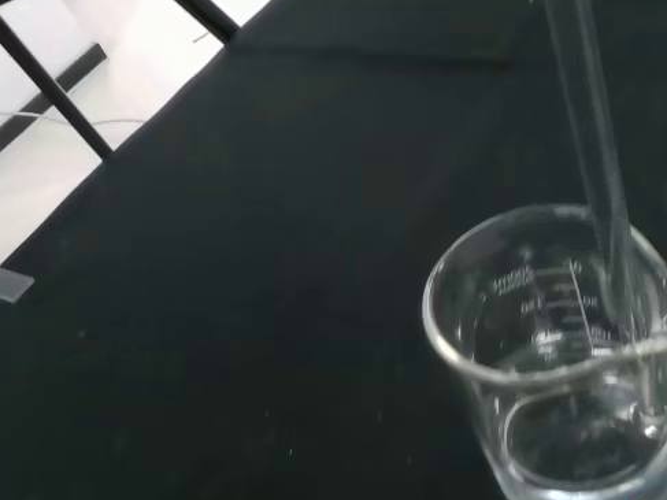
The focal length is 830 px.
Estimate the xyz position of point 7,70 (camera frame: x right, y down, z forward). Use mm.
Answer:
(-855, -474, 2244)

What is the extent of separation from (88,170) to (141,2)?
2.723 ft

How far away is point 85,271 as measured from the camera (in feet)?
1.616

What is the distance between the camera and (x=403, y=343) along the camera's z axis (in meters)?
0.370

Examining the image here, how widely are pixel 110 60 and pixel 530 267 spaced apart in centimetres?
232.5

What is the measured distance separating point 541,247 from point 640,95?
20.4 cm

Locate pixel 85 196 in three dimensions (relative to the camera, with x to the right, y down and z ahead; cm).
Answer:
(-16.0, -3.5, 54.9)

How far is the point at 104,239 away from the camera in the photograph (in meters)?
0.509

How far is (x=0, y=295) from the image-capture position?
1.653 ft

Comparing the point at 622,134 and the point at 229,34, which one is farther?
the point at 229,34

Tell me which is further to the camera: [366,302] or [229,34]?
[229,34]

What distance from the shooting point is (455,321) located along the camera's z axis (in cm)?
25.9

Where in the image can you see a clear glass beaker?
(563,374)

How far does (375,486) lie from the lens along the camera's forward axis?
32.6 cm

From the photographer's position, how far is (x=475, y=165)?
437 mm

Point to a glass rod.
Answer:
[590,121]

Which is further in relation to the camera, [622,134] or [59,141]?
[59,141]

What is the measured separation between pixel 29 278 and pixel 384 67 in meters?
0.253

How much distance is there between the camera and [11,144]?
228.8cm
